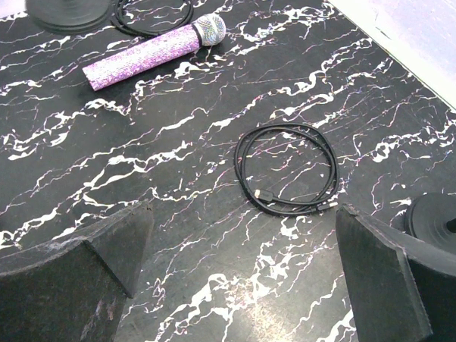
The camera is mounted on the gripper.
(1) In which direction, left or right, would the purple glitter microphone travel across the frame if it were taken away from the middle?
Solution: left
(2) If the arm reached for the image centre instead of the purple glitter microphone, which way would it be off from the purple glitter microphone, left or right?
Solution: right
